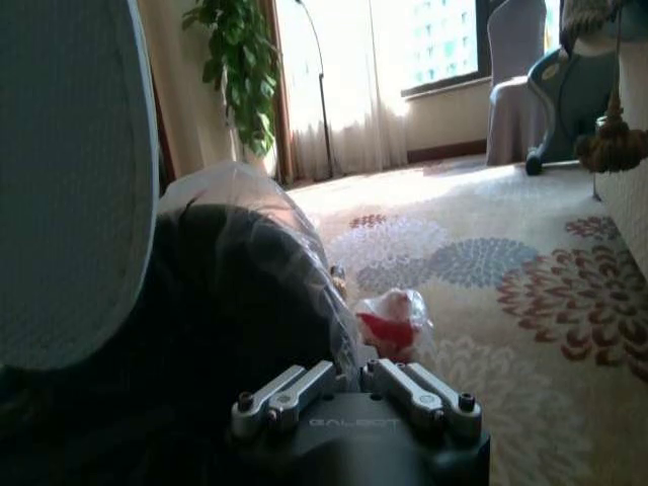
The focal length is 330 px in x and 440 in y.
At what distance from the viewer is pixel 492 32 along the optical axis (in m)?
2.593

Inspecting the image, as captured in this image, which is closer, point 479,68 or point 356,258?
point 356,258

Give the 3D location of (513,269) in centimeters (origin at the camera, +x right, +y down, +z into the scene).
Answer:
(59.4, 4.9, 103.4)

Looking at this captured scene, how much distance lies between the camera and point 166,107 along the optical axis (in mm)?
3306

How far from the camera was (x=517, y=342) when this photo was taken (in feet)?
2.466

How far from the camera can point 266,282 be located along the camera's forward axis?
20.2cm

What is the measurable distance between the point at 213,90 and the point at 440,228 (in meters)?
2.718

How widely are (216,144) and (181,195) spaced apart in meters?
3.409

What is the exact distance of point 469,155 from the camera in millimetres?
2940

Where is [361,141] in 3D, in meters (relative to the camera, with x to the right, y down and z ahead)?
(0.363, -0.812, 3.309)

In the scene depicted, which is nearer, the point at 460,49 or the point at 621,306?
the point at 621,306

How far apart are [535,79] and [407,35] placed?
1461mm

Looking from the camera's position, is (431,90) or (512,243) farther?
(431,90)

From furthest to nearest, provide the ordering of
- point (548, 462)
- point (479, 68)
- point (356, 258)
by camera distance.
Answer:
point (479, 68), point (356, 258), point (548, 462)

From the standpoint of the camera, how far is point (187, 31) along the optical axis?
3094mm

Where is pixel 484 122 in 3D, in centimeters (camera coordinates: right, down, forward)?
(137.1, -82.3, 283.0)

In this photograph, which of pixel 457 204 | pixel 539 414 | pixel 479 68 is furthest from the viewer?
pixel 479 68

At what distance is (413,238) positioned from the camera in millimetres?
1453

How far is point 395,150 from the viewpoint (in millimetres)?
3197

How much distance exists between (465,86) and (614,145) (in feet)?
8.682

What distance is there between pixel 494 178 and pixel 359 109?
1.588 metres

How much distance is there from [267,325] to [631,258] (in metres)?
1.173

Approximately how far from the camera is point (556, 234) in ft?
3.873
